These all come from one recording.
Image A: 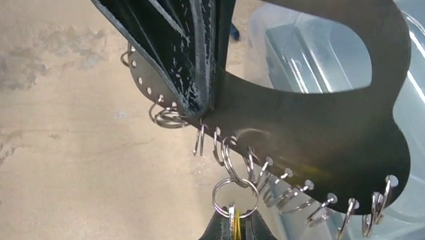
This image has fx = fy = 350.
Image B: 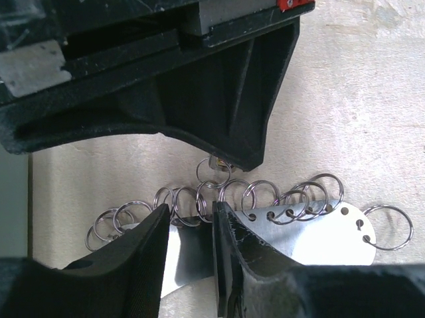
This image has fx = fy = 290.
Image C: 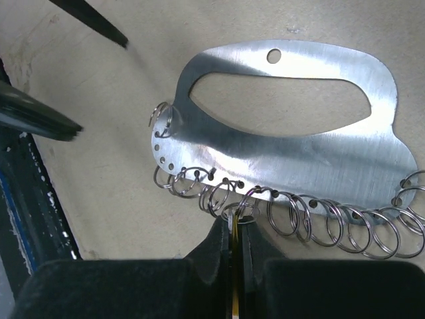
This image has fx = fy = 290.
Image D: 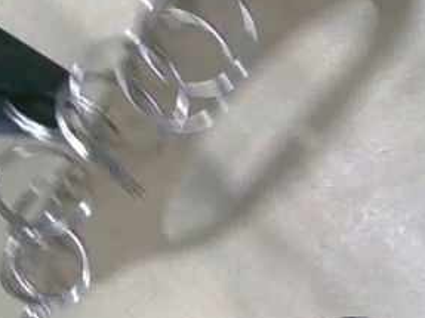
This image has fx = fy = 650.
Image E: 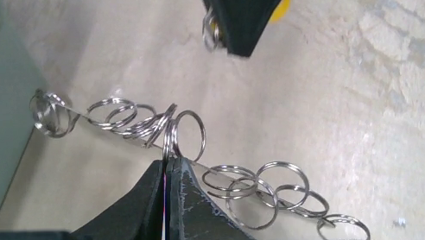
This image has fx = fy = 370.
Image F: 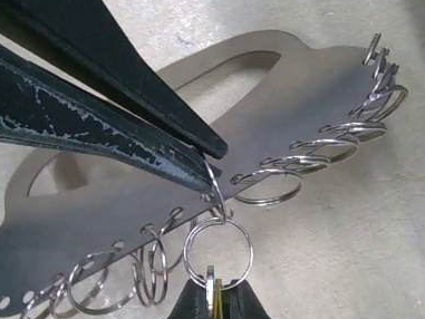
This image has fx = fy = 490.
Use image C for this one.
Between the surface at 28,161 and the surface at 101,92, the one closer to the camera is the surface at 101,92.
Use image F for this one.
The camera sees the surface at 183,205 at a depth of 15.2 cm.
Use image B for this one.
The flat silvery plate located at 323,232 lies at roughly 15.4 cm from the camera.
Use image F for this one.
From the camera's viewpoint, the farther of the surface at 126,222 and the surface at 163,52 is the surface at 163,52.
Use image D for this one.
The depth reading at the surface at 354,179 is 20.4 cm.
